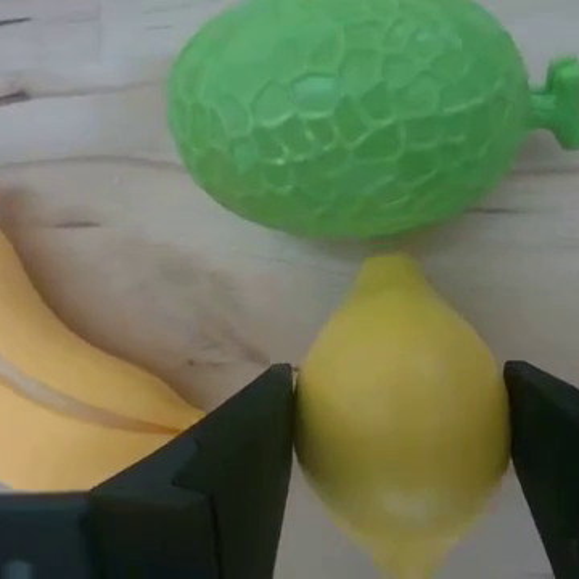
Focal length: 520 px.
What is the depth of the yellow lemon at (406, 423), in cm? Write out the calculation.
Real span ≈ 4.4 cm
Opposite edges: (321, 331), (486, 509)
Span in pixels = √((486 − 321)² + (509 − 331)²) = 243 px
Distance from the camera = focal length × real span / span in pixels = 520 × 4.4 / 243 = 9.4 cm
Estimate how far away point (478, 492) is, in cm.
9.1
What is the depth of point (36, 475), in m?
0.110
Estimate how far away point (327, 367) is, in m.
0.095
